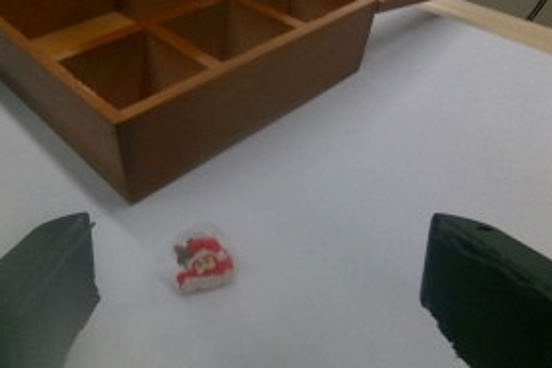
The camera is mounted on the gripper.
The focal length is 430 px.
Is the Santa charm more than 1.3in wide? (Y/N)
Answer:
N
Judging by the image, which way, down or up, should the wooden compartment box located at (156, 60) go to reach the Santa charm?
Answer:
down
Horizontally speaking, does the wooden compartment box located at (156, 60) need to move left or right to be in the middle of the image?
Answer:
right
